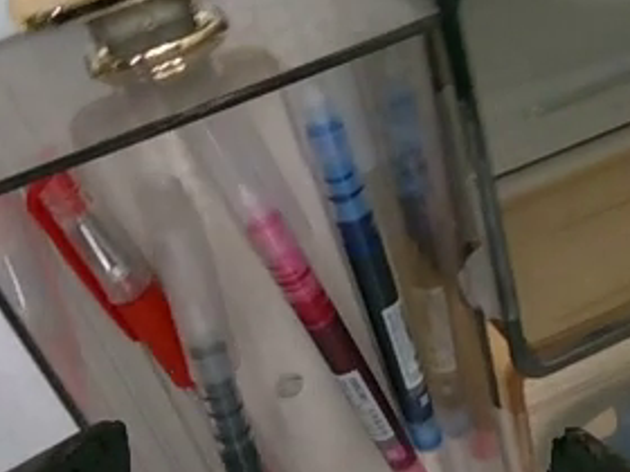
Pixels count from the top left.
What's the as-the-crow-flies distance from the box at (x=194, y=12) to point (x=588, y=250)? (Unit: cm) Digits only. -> 10.0
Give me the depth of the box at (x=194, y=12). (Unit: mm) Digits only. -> 151
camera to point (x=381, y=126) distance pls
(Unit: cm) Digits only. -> 20.2
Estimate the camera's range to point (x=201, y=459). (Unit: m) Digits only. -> 0.242
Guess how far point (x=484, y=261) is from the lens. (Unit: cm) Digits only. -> 15.6
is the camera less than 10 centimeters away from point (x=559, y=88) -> No
